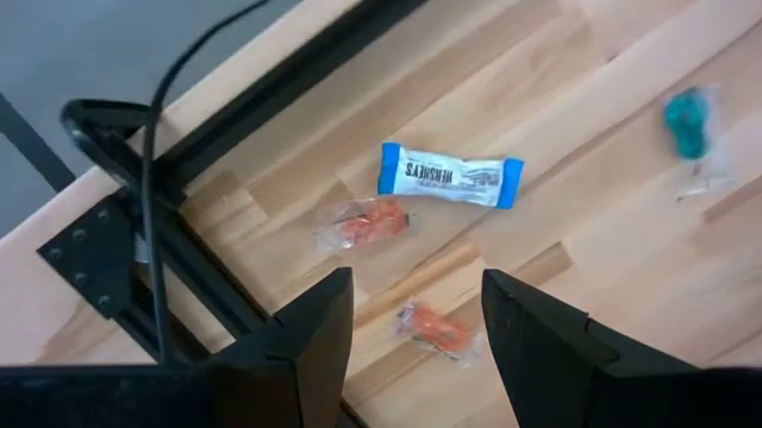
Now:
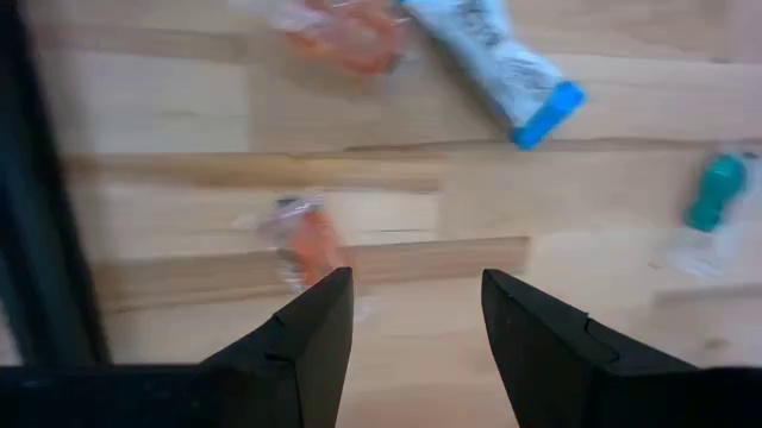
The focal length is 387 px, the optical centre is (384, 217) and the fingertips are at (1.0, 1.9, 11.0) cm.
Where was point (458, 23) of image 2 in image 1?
[425, 183]
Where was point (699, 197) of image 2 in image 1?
[677, 137]
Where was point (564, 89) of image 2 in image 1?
[509, 163]
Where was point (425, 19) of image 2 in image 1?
[408, 194]
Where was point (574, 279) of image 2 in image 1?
[617, 245]
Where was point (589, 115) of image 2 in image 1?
[541, 155]
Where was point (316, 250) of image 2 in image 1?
[432, 326]
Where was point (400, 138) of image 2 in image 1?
[437, 245]
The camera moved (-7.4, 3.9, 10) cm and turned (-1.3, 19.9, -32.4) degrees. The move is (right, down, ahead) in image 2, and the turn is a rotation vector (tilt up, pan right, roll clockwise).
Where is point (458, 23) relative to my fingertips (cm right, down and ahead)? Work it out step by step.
Same point in image 1: (425, 183)
Lens distortion: small
Corrected for the turn = (425, 183) rotated by (1.3, -19.9, 32.4) degrees = (311, 164)
Shift in x = 311 - 458 = -147 px
Pixels from centre = 311 - 384 = -73 px
Depth = (focal length × move right - pixels from centre × move ahead) / shift = (387 × (-7.4) - (-73) × 10) / (-147) = (-2863.8 - (-730)) / (-147) = -2133.8 / (-147) = 14.5 cm
Right of the camera = (x - centre x) × depth / focal length = (458 - 384) × 14.5 / 387 = 2.8 cm
Down from the camera = (y - centre y) × depth / focal length = (23 - 217) × 14.5 / 387 = -7.3 cm
From the fingertips = (right, down, depth) - fingertips = (2.8, -7.3, 14.5) - (1.0, 1.9, 11.0) = (1.8, -9.2, 3.5) cm
Between the fingers? no
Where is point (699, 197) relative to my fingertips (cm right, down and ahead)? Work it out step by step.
Same point in image 1: (677, 137)
Lens distortion: small
Corrected for the turn = (677, 137) rotated by (1.3, -19.9, 32.4) degrees = (509, 250)
Shift in x = 509 - 699 = -190 px
Pixels from centre = 509 - 384 = 125 px
Depth = (focal length × move right - pixels from centre × move ahead) / shift = (387 × (-7.4) - 125 × 10) / (-190) = (-2863.8 - 1250) / (-190) = -4113.8 / (-190) = 21.7 cm
Right of the camera ≈ 17.9 cm
Down from the camera ≈ -1.1 cm
From the fingertips = (right, down, depth) - fingertips = (17.9, -1.1, 21.7) - (1.0, 1.9, 11.0) = (16.9, -3.0, 10.7) cm
Between the fingers? no
